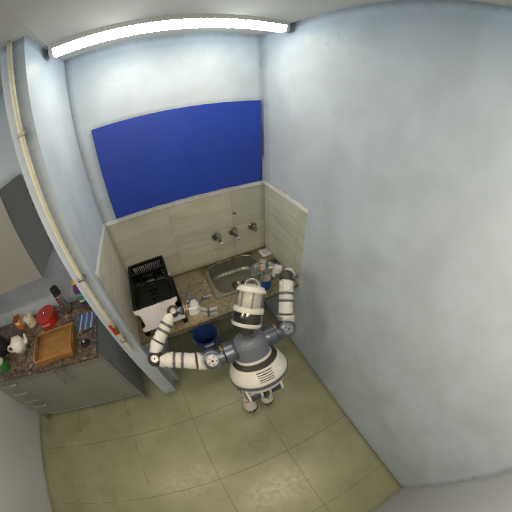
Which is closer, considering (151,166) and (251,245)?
(151,166)

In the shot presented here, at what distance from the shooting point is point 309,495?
1.120m

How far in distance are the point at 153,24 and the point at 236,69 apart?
0.702 m

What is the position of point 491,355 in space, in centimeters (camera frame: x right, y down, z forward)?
(87.0, 36.8, 50.9)

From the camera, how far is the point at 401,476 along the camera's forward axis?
1.015 metres

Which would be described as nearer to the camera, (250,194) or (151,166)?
(151,166)

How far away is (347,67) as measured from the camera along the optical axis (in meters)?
0.740

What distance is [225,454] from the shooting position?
4.710 feet

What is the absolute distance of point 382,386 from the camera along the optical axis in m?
1.157

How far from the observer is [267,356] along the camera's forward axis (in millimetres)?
1179

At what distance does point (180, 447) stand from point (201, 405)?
44.7 centimetres

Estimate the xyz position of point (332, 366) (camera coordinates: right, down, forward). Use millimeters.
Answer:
(606, 876, 1678)

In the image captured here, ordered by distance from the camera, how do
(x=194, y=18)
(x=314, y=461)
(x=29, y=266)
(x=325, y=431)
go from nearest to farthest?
(x=194, y=18) < (x=29, y=266) < (x=314, y=461) < (x=325, y=431)

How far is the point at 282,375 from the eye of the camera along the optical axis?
114.6 centimetres

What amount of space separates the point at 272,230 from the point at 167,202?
87.1cm

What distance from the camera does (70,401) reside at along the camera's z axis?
1380 mm

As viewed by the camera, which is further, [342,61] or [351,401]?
[351,401]

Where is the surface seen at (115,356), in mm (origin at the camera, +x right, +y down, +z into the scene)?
(-1104, 789, 1525)

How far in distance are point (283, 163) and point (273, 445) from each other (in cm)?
215.0

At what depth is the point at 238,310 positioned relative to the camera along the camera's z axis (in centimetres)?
106.9

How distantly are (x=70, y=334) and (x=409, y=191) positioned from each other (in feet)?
6.858

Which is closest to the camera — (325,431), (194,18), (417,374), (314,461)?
(194,18)

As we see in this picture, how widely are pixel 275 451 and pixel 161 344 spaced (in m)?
1.342
